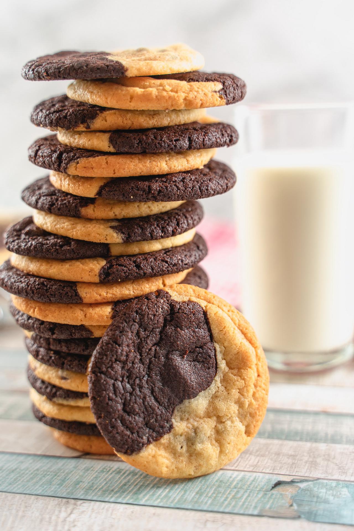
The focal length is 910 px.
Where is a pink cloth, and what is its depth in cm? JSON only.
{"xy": [221, 259], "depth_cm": 61.6}
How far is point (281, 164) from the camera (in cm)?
44.9
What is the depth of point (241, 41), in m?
0.674
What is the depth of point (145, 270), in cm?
37.4
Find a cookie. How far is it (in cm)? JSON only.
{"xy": [83, 328], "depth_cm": 38.0}
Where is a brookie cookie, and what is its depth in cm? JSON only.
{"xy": [88, 310], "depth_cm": 37.6}
